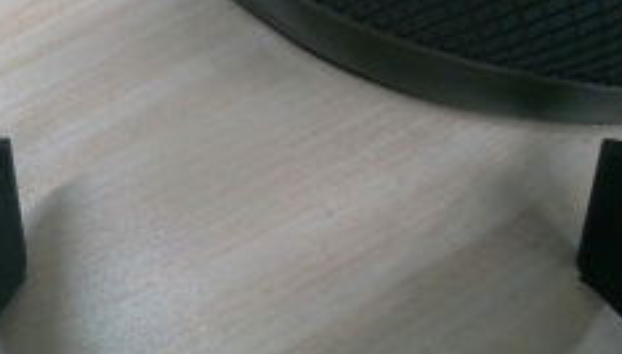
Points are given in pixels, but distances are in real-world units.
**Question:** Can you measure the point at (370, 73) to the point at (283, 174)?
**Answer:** ~3.4 cm

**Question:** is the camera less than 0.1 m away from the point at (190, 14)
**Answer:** No

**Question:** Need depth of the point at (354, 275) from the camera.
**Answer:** ~13.2 cm

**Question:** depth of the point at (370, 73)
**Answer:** ~14.6 cm

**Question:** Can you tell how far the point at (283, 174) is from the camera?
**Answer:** ~13.9 cm

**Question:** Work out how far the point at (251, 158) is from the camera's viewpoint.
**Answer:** ~13.9 cm

